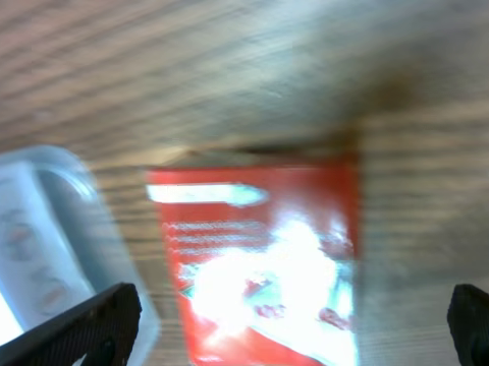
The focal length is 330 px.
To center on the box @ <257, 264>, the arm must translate left.
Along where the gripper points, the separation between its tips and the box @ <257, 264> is 2.3 cm.
